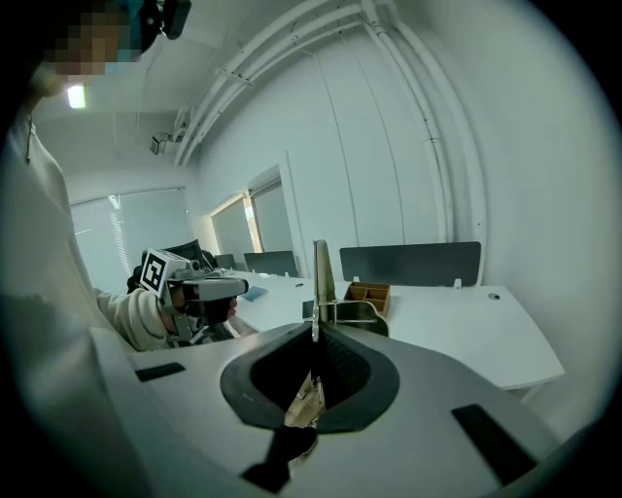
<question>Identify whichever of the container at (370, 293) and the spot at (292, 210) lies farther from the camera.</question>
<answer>It's the spot at (292, 210).</answer>
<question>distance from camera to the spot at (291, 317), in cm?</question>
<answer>The depth is 70.3 centimetres.</answer>
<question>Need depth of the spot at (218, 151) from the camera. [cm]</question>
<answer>Approximately 169.1 centimetres.</answer>
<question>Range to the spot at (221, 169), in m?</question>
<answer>1.715 metres or so.</answer>
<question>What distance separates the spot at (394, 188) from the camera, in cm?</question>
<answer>The camera is 77.9 centimetres from the spot at (394, 188).</answer>
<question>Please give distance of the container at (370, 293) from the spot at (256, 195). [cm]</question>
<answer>Roughly 165.4 centimetres in a straight line.</answer>
